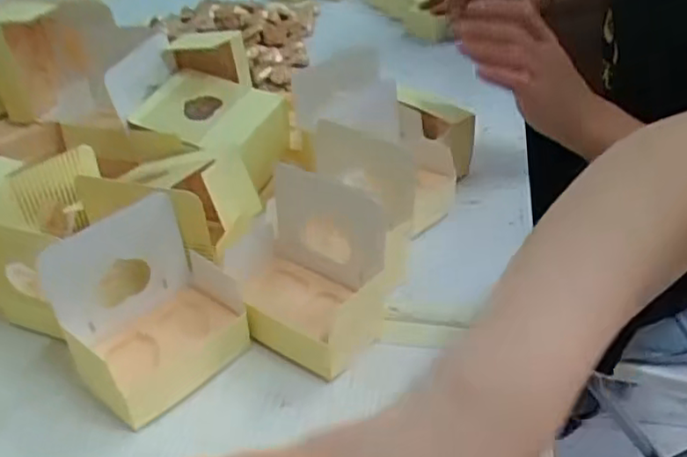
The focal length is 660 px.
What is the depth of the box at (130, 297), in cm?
42.2
